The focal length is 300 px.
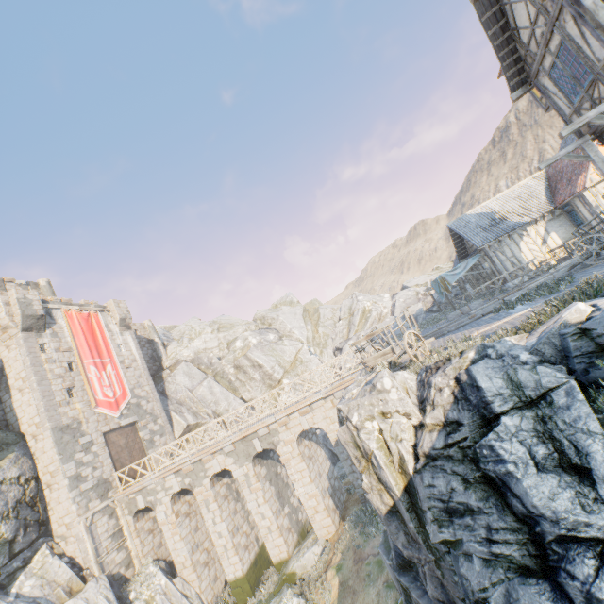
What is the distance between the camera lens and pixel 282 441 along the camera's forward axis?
55.5 feet

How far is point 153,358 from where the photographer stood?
32844mm

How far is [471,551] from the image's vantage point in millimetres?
4777

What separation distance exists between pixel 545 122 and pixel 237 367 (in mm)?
97856

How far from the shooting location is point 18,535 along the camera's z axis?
1535 centimetres

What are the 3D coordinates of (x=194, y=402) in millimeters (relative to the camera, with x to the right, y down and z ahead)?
(-10718, 10057, 30219)

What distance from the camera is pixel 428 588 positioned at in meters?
6.57

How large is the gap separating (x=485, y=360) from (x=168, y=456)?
24600 millimetres

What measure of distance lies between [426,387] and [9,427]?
24791 millimetres

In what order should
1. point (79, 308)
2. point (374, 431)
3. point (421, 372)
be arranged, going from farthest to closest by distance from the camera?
point (79, 308) > point (421, 372) > point (374, 431)

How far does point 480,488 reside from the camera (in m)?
5.07

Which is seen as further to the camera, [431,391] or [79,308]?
[79,308]

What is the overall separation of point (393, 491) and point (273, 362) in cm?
2918

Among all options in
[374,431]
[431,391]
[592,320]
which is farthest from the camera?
[374,431]

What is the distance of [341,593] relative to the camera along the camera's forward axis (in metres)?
12.0

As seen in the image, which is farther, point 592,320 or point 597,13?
point 597,13

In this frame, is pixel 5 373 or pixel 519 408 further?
pixel 5 373

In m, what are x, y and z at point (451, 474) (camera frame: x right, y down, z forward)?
(2.70, 3.11, 5.45)

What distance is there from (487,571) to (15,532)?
2173 cm

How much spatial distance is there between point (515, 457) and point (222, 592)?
72.5 ft

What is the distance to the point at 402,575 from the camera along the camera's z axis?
7.94 m

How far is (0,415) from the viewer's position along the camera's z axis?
18.7m

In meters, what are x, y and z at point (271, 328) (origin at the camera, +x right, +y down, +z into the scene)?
(-4.11, 3.60, 40.44)
